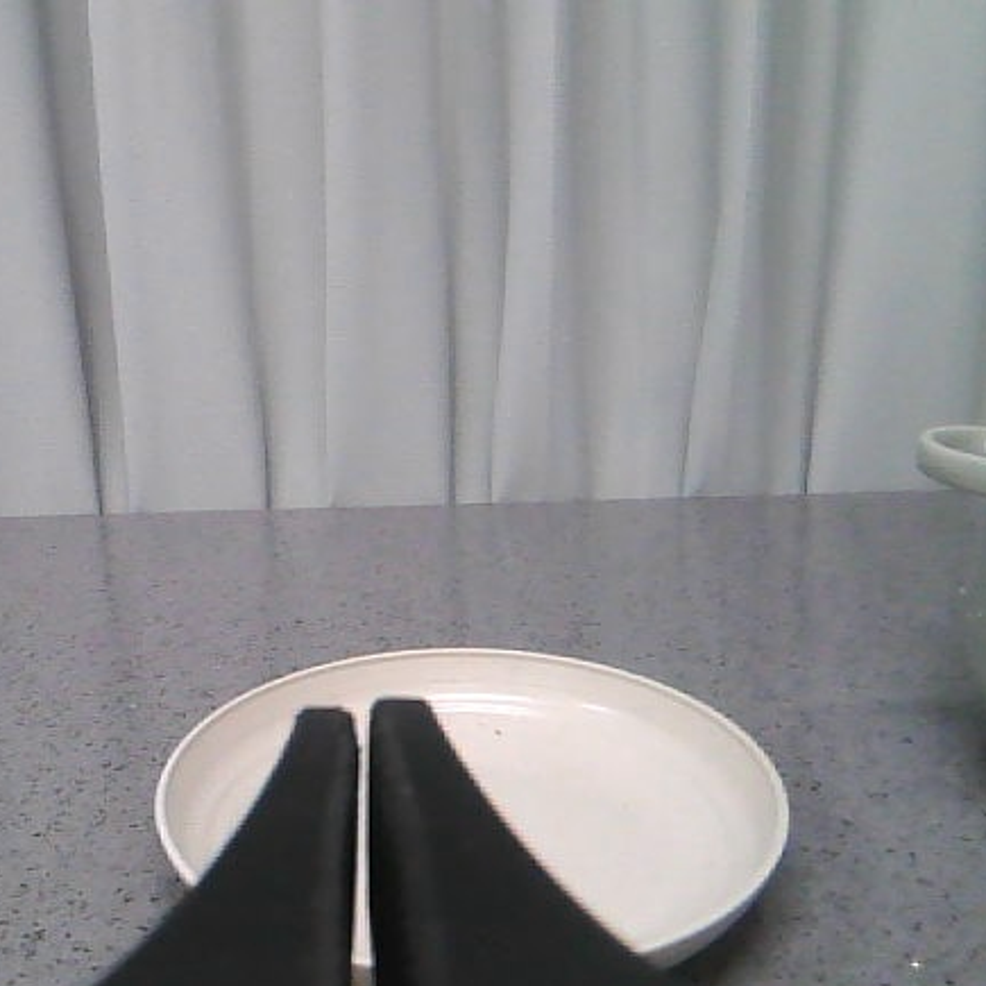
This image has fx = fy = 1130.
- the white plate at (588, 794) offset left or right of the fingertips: 8 cm to the right
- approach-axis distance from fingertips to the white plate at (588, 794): 22 cm
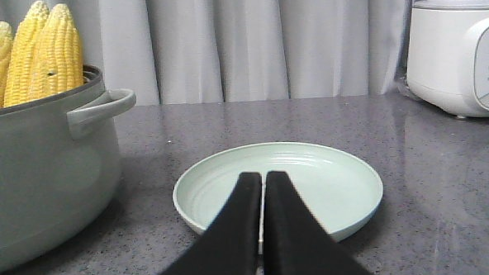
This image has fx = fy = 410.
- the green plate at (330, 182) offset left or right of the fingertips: 7 cm to the right
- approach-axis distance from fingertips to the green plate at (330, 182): 26 cm
